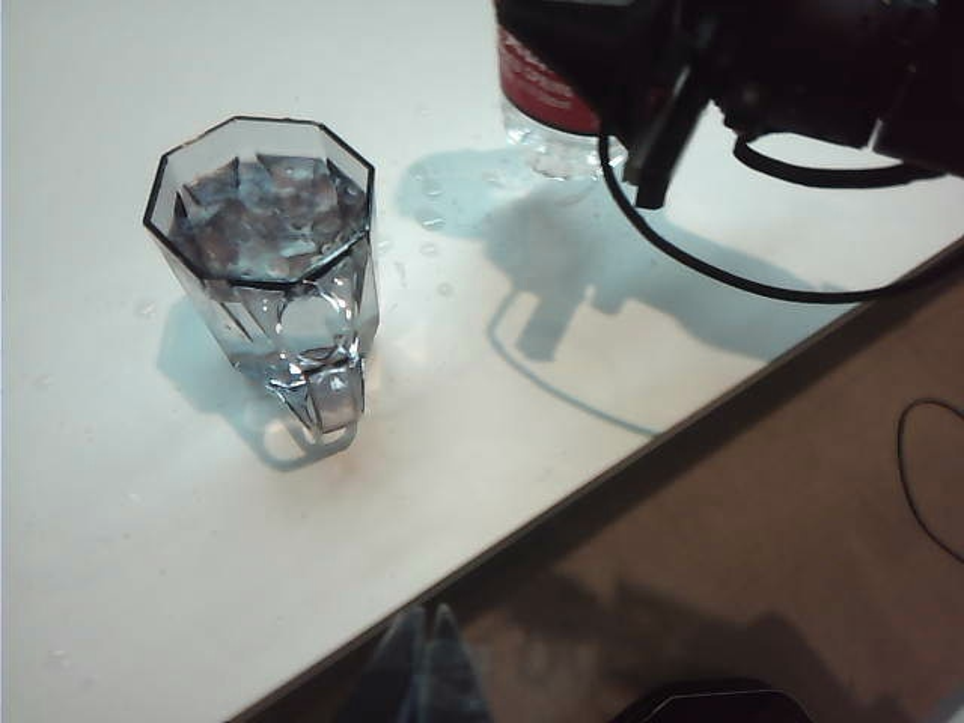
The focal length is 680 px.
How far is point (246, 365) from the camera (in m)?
0.296
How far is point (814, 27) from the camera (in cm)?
23.0
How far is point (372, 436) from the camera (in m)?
0.318
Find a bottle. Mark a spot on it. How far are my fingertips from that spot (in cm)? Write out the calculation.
Where the fingertips would meet: pixel (427, 637), depth ≈ 9.5 cm
Bottle: pixel (550, 121), depth ≈ 32.1 cm
Ahead = object depth − fingertip depth = 32.1 − 9.5 = 22.6 cm
Right of the fingertips ≈ 3.5 cm
Down from the fingertips ≈ -15.1 cm
Total distance = √(ahead² + right² + down²) = √(22.6² + 3.5² + (-15.1)²) = 27.4 cm
